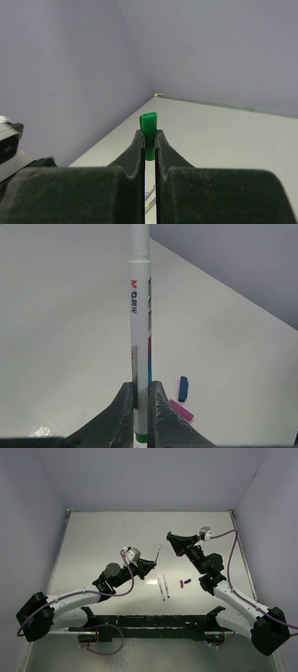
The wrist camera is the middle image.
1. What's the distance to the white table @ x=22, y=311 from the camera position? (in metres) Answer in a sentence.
The white table @ x=22, y=311 lies at roughly 0.445 metres from the camera.
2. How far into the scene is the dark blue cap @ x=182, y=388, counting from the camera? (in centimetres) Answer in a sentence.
The distance from the camera to the dark blue cap @ x=182, y=388 is 41.6 centimetres.
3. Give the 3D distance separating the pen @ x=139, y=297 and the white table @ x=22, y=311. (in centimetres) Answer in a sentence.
The distance of the pen @ x=139, y=297 from the white table @ x=22, y=311 is about 37.6 centimetres.
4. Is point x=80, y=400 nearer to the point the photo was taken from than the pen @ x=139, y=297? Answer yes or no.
No
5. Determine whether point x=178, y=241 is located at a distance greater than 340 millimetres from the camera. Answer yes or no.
Yes
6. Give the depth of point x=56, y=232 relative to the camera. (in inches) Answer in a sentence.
The depth of point x=56, y=232 is 25.0 inches.
